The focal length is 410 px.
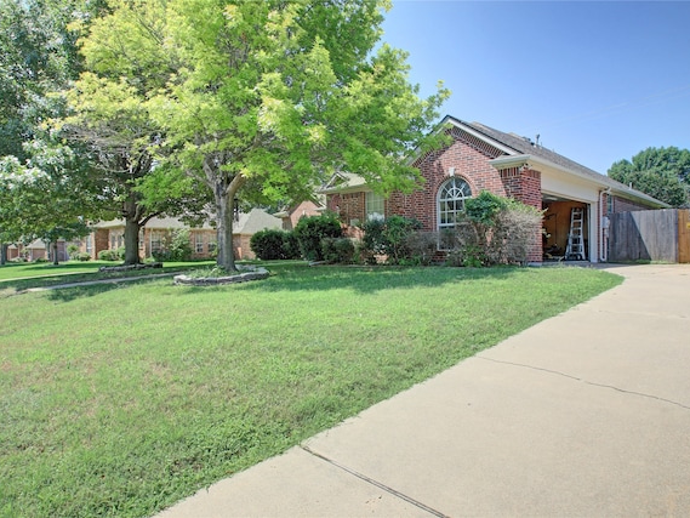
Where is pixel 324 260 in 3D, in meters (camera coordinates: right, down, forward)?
(-0.85, 0.05, 16.74)

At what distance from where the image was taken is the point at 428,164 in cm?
1508

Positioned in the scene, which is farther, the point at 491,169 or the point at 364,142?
the point at 491,169

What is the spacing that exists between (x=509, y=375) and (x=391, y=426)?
152cm

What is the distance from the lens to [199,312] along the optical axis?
650 centimetres

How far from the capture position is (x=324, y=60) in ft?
30.1

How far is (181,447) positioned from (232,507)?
2.18ft

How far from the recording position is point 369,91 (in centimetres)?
1061

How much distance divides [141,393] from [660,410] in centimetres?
412

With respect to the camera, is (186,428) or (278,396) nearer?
(186,428)

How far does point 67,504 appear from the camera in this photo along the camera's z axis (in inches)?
84.6

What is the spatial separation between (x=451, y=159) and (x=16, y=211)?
46.4 ft

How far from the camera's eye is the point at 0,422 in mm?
3018

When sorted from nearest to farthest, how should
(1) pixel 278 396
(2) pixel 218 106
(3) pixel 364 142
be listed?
(1) pixel 278 396 < (2) pixel 218 106 < (3) pixel 364 142

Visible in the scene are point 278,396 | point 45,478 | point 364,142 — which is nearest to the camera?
point 45,478

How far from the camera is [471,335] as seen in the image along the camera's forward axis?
16.5ft

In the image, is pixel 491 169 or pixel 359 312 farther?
pixel 491 169

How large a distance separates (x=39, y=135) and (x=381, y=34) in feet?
34.6

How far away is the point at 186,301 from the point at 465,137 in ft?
35.3

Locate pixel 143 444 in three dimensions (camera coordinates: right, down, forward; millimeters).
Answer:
(-1319, 1214, 2658)

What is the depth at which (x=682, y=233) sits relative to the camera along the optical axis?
1511 centimetres

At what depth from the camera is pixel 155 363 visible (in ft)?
13.6

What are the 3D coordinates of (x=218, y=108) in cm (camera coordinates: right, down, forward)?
(-276, -328, 889)
